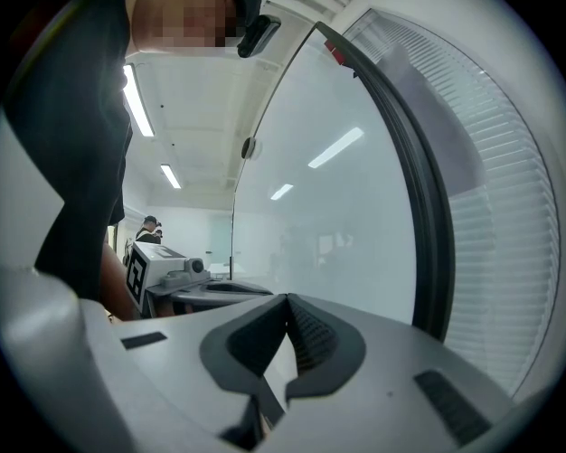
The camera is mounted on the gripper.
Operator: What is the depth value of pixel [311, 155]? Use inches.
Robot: Around 6.7 inches.
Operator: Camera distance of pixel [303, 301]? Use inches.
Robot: Somewhere near 3.6 inches.
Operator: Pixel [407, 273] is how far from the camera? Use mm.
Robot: That's 64 millimetres.
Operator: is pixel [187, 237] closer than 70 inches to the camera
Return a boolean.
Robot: false
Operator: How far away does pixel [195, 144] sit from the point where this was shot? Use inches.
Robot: Maybe 101.0 inches.
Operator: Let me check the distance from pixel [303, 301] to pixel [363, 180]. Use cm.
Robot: Looks like 10.7 centimetres.
